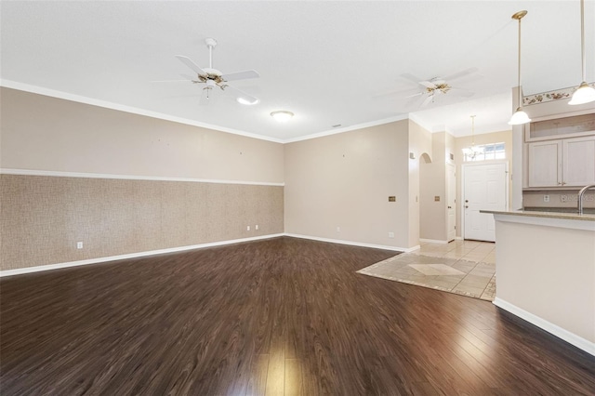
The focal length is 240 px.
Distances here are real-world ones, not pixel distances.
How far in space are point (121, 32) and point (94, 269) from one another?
383 centimetres

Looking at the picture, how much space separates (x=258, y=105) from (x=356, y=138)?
9.12ft

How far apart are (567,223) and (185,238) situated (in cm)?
635

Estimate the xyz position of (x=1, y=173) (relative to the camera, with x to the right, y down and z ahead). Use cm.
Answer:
(-475, -40, 388)

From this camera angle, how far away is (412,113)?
5.57m

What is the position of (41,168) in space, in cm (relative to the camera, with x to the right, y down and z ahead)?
(-443, -51, 419)

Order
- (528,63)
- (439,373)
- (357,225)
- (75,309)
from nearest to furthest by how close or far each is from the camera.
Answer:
1. (439,373)
2. (75,309)
3. (528,63)
4. (357,225)

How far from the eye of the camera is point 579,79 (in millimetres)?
3881

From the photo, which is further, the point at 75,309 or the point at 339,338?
the point at 75,309

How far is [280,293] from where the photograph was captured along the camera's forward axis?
3156 mm

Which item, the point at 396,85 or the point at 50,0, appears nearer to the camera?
the point at 50,0

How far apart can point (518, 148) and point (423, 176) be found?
2.66 m

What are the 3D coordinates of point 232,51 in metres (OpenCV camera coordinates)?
(-0.83, -1.87, 3.10)

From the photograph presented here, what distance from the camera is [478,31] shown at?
2736 millimetres

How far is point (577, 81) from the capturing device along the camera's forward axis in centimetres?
395

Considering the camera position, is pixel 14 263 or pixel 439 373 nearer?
pixel 439 373

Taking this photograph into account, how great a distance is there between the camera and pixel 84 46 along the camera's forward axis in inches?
120

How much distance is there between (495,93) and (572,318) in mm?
3971

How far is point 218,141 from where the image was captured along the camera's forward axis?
655 cm

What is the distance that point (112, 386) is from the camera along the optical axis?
1.59 m

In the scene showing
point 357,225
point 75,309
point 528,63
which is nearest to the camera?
point 75,309

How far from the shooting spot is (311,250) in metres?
5.82

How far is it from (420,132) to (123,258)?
7387mm
